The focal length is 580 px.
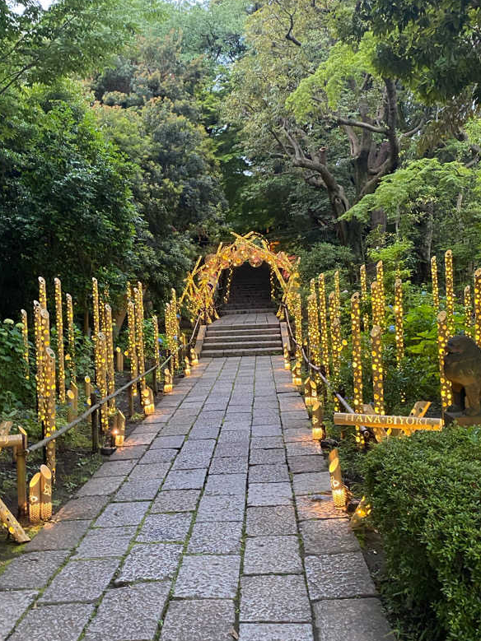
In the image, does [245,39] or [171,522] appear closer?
[171,522]

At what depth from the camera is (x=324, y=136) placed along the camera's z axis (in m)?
18.5

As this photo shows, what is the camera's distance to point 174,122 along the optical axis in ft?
50.7

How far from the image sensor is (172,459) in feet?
18.1

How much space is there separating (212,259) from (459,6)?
11520 mm

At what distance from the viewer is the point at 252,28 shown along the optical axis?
16.0m

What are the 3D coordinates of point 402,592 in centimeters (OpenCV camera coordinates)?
(72, 121, 261)

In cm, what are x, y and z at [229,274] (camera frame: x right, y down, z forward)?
(-44, -176, 2220)

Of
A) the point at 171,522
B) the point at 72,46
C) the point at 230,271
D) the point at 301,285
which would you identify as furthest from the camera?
the point at 230,271

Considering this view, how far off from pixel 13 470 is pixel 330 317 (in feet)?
13.3

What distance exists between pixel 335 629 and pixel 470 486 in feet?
2.79

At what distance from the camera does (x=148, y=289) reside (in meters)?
13.5

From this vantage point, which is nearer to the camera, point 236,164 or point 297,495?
point 297,495

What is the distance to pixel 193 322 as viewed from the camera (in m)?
15.2

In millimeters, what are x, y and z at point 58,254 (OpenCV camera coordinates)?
(-3025, -1092, 9543)

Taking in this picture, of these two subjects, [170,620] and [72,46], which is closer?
[170,620]

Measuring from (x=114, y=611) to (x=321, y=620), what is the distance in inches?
38.0

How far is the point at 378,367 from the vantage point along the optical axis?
469 centimetres

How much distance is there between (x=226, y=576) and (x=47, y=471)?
164 centimetres

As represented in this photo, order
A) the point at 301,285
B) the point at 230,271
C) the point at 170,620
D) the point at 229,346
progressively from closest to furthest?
1. the point at 170,620
2. the point at 229,346
3. the point at 301,285
4. the point at 230,271

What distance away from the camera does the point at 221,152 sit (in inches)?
918

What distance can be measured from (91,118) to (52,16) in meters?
3.52

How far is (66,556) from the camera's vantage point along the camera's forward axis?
133 inches
